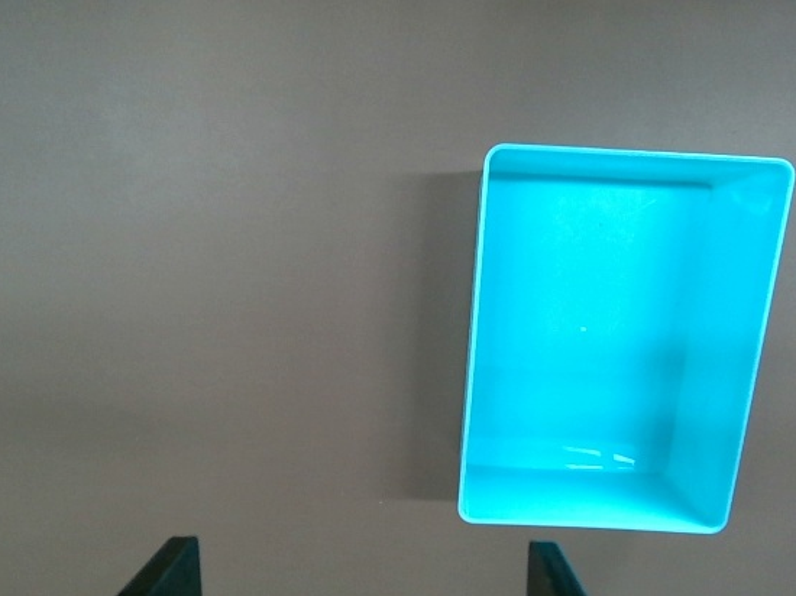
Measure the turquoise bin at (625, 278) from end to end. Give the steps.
Physical span ≈ 31.9 cm
Edges: (612, 527), (639, 152)
Span in the image = √((639 - 612)² + (527 - 152)²) = 376 px
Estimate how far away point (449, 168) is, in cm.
53.1
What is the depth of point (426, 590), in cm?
62.5
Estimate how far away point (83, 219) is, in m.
0.544
